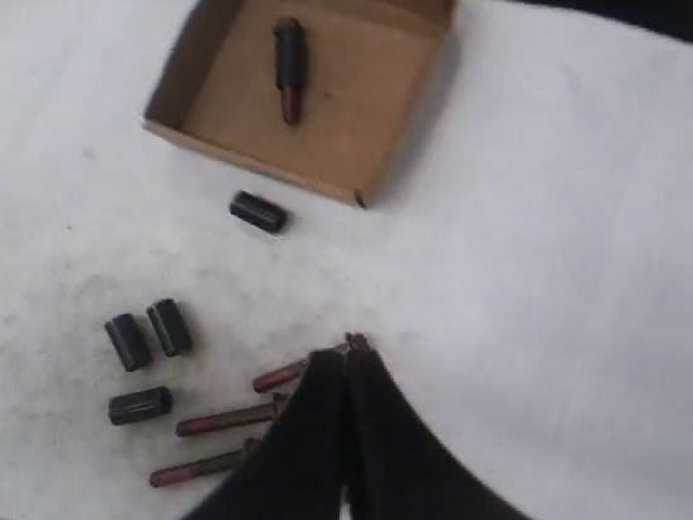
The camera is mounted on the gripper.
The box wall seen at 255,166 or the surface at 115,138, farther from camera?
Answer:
the surface at 115,138
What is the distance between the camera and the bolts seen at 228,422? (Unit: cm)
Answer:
approximately 38.8 cm
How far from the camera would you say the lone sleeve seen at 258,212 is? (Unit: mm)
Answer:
approximately 400 mm
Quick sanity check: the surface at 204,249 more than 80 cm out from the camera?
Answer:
no
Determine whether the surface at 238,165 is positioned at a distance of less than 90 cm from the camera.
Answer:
yes
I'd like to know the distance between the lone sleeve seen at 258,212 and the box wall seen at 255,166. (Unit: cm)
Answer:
approximately 3.4 cm
